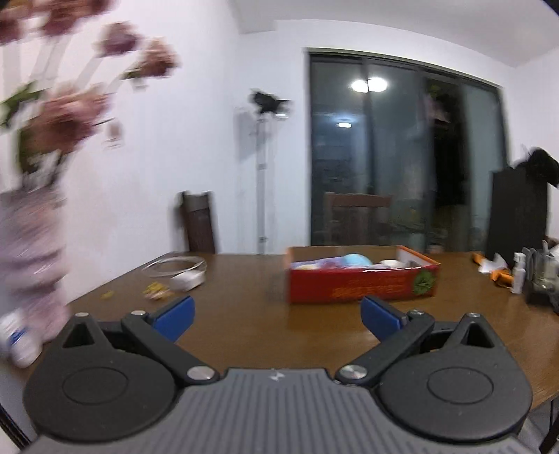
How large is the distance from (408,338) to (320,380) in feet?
0.117

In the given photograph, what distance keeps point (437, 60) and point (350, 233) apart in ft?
6.740

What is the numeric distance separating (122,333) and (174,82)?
1112mm

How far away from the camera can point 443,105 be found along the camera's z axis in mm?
2083

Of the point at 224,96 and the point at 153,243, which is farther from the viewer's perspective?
the point at 224,96

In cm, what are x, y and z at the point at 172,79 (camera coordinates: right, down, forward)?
(-43.1, -62.7, 86.4)

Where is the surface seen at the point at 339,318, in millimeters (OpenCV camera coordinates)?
(104, 145, 423)

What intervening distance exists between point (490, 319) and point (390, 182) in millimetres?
2070

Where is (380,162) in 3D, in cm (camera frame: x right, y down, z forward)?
(92.6, -64.8, 218.2)

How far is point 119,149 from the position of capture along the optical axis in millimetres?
613

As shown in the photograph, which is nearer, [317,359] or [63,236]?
[317,359]

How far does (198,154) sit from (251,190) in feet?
3.017

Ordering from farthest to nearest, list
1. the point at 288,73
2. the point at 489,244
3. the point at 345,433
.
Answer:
the point at 288,73
the point at 489,244
the point at 345,433

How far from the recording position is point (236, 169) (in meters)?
2.109

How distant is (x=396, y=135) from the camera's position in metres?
2.125

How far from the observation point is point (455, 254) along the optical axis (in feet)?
2.702

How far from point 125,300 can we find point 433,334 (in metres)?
0.556

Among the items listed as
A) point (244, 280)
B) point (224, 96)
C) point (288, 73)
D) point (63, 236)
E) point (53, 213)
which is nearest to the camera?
point (53, 213)

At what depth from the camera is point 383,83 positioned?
2037 millimetres

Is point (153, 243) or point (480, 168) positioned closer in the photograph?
point (153, 243)

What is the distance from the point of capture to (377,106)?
2.088m

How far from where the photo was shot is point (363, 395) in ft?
0.158

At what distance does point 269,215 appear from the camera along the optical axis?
2.171m
